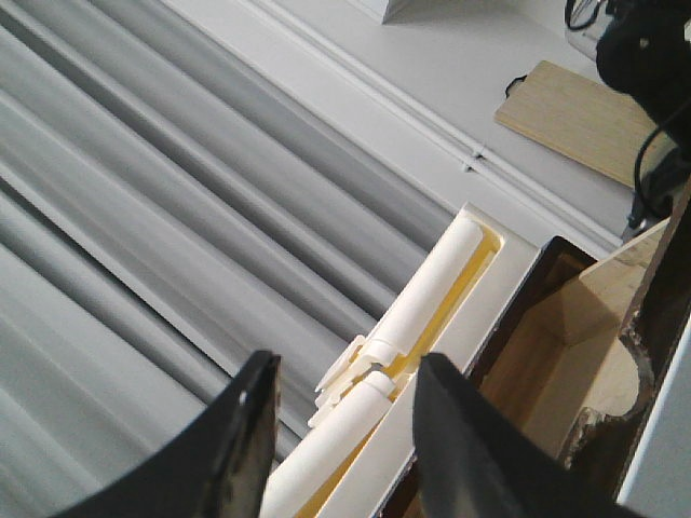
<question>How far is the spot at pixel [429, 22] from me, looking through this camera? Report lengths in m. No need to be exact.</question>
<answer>1.36 meters.</answer>
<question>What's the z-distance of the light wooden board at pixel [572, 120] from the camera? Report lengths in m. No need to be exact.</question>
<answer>1.26 meters.</answer>
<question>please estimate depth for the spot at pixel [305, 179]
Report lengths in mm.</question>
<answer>1074 millimeters.</answer>
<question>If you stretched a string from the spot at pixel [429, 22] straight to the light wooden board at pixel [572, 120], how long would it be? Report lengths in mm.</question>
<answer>431 millimeters.</answer>
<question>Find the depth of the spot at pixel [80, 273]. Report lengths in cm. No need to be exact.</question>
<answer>88 centimeters.</answer>
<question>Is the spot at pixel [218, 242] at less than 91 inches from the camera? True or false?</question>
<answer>True.</answer>
